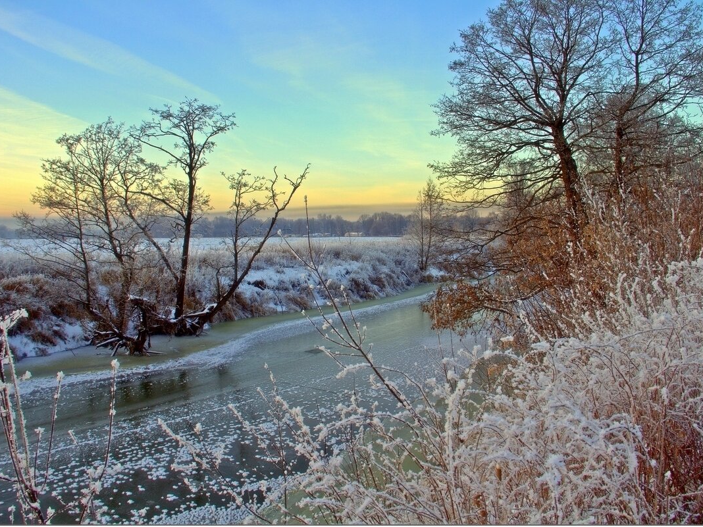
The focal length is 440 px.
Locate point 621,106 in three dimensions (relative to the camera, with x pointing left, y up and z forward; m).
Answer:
(-4.33, 2.53, 7.07)

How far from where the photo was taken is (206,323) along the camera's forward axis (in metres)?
12.7

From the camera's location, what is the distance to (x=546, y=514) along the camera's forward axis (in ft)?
4.41

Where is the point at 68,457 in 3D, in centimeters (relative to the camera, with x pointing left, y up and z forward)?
(320, -220, 505)

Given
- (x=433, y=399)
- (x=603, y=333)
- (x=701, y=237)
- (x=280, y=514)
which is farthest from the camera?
(x=433, y=399)

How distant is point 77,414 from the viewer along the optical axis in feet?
21.1

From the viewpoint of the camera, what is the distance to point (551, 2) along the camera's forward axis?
6.95 meters

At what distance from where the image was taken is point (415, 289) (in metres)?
18.7

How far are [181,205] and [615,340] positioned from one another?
38.7 ft

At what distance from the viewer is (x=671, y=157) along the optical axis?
22.2 ft

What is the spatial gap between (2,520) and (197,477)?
61.2 inches

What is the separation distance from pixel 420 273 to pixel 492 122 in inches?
497

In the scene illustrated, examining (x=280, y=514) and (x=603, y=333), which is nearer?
(x=603, y=333)

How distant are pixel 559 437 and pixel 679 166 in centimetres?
689

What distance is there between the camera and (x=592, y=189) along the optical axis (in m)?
6.11

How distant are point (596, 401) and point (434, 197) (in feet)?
22.7

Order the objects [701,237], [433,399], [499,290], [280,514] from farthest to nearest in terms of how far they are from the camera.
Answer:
[499,290] > [433,399] > [701,237] > [280,514]

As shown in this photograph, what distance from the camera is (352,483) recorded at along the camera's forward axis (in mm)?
1462

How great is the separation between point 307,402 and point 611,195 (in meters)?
5.03

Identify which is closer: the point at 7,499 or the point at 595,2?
the point at 7,499

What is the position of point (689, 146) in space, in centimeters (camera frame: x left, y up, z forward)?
(-532, 184, 691)

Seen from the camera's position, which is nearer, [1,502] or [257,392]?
[1,502]

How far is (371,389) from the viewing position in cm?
652
